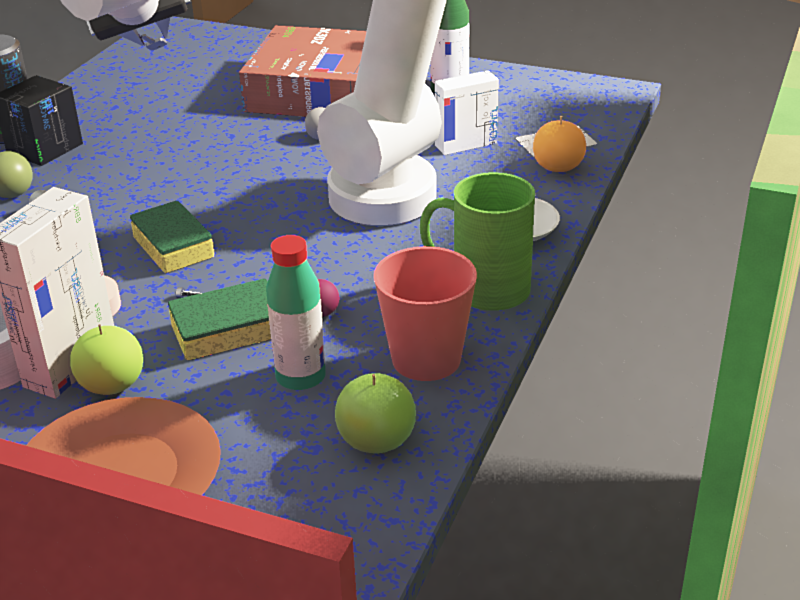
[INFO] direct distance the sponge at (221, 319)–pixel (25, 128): 0.465 m.
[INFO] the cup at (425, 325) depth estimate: 1.033 m.
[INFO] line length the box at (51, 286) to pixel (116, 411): 0.123 m.
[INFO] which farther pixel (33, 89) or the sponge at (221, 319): Pixel (33, 89).
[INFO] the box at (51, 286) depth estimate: 1.030 m.
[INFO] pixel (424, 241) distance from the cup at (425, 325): 0.175 m.
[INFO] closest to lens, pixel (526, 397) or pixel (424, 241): Pixel (424, 241).
